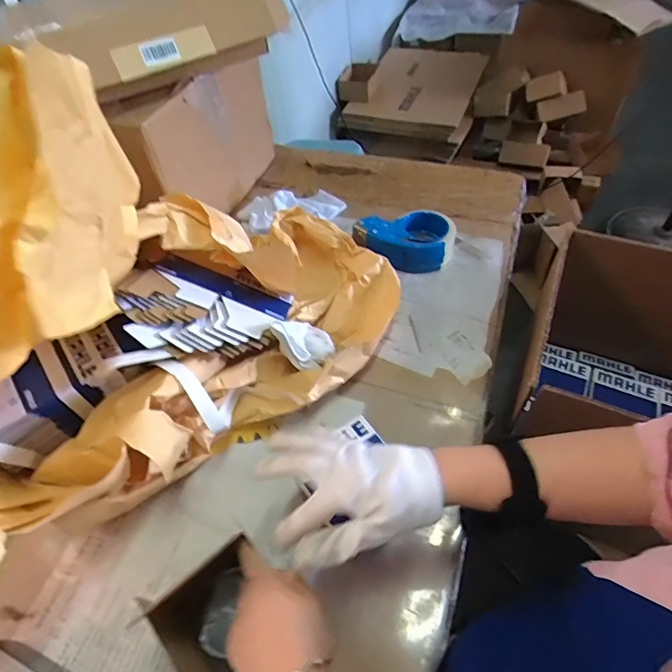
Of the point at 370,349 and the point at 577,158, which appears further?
the point at 577,158

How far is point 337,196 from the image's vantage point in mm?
871

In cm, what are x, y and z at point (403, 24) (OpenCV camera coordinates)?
(29.2, -135.4, 197.6)

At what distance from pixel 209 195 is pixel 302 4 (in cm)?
125.6

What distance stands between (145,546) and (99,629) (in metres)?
0.087

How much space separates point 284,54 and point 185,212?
3.273 ft

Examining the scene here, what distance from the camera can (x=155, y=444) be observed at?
0.462 metres

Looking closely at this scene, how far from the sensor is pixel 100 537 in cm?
54.5

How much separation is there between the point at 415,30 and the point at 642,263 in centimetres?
171.6

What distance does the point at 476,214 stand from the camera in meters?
0.828

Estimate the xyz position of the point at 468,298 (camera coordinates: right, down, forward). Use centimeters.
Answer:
(20.8, -5.9, 71.1)

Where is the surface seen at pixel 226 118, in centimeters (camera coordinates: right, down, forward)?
(-18.5, -36.7, 76.9)

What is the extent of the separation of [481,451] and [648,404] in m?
0.516

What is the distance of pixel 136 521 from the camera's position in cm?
55.6

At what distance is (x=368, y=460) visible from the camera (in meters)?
0.389

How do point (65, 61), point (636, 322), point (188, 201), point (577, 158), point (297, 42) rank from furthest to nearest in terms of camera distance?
point (577, 158) → point (297, 42) → point (636, 322) → point (188, 201) → point (65, 61)

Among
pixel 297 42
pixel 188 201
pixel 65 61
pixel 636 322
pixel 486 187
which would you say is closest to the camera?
pixel 65 61

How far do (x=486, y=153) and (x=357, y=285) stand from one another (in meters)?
1.479

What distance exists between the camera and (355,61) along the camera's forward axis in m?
1.887

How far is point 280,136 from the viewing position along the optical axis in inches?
62.97

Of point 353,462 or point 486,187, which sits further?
point 486,187

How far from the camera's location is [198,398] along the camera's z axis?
52.2 centimetres

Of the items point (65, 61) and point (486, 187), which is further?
point (486, 187)
